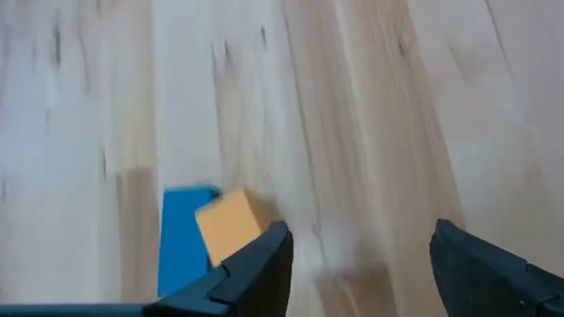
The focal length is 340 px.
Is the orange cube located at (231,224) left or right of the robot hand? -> left
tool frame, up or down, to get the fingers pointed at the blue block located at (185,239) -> down
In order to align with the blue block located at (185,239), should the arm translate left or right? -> left
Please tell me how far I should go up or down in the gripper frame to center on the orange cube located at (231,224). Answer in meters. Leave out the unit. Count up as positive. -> -0.020
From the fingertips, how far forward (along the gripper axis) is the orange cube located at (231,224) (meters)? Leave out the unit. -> 0.048
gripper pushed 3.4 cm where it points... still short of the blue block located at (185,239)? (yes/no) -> Yes.
